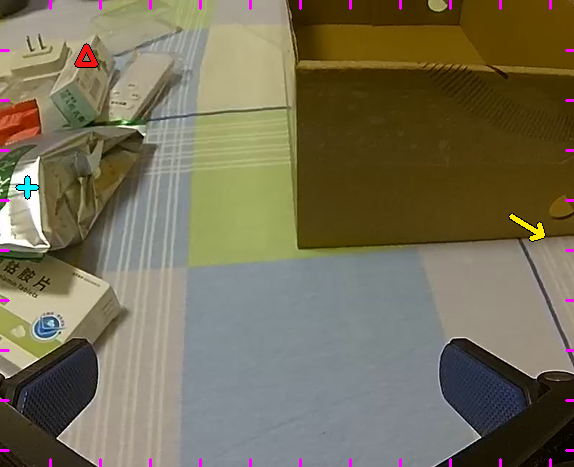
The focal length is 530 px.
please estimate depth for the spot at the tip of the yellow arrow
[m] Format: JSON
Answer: {"value_m": 0.345}
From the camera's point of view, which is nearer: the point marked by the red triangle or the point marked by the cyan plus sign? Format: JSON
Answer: {"value": "point marked by the cyan plus sign"}
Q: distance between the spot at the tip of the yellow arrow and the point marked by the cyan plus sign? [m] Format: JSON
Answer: {"value_m": 0.331}
